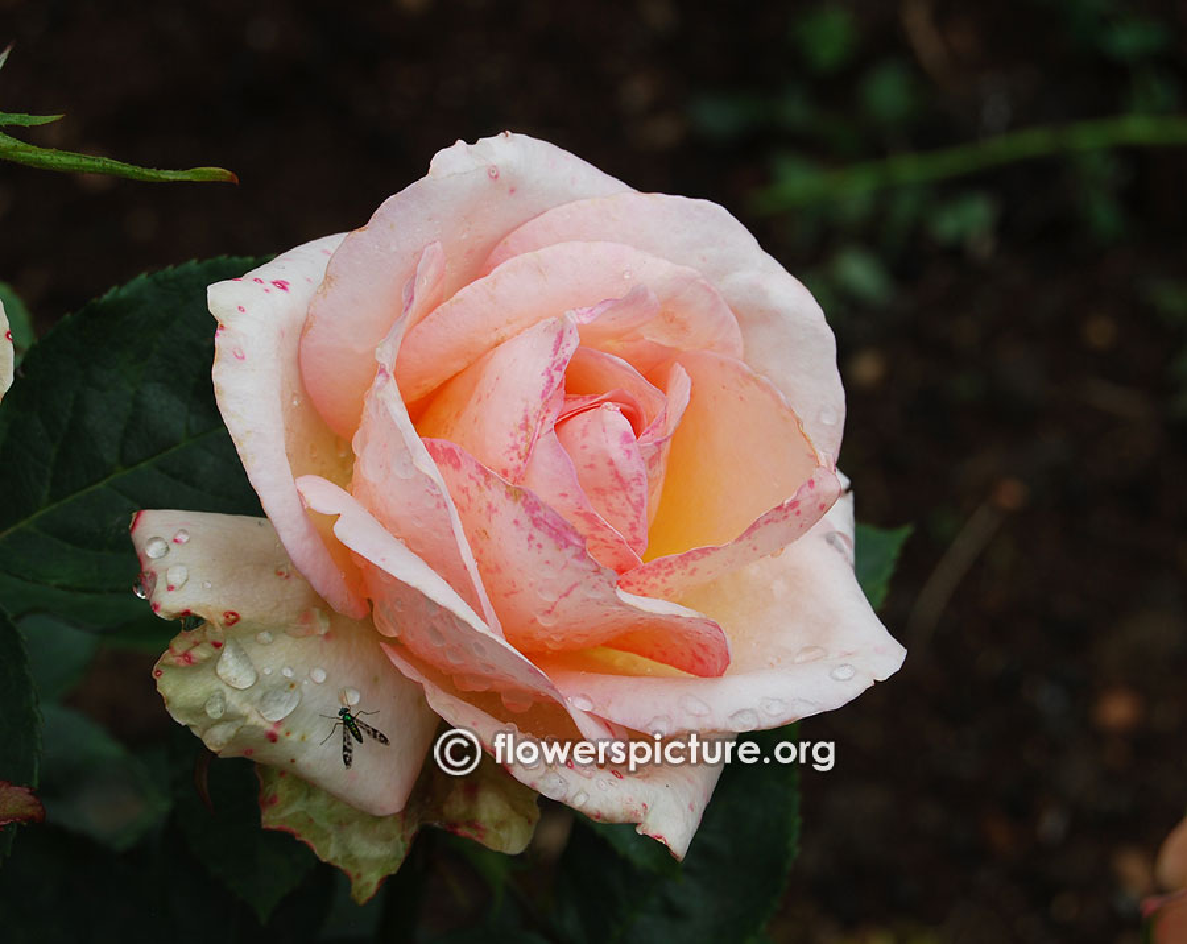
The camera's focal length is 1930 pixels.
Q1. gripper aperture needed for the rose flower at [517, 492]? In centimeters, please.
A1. Around 9.9 cm

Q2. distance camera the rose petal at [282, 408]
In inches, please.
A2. Around 10.5 in

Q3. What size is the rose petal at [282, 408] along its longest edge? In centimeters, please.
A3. Around 4.7 cm

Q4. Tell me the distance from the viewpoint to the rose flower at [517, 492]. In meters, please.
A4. Around 0.254 m

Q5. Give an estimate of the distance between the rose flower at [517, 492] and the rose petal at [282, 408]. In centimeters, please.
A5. Around 3.8 cm

